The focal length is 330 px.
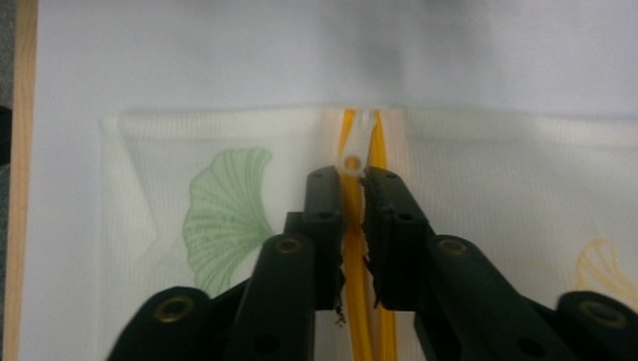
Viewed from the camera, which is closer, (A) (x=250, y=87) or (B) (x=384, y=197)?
(B) (x=384, y=197)

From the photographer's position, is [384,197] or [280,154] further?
[280,154]

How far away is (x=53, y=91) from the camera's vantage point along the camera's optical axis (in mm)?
120

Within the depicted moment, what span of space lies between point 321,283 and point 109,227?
0.287 ft

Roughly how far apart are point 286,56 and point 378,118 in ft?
0.14

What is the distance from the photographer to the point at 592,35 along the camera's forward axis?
0.13 m

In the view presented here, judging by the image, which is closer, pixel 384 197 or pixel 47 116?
pixel 384 197

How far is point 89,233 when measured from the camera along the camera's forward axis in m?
0.12

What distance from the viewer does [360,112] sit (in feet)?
0.39

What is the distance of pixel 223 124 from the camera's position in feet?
0.40

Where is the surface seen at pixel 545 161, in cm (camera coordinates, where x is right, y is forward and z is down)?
(8.5, 12.1, -0.7)

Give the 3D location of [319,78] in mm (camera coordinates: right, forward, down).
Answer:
(1, 125, -39)

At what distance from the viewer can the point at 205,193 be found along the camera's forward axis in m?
0.12

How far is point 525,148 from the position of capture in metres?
0.12

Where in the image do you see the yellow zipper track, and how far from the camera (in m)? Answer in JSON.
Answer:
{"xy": [348, 124], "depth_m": 0.111}

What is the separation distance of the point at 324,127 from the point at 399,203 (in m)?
0.05

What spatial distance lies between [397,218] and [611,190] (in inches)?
4.02

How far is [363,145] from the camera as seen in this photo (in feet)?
0.36
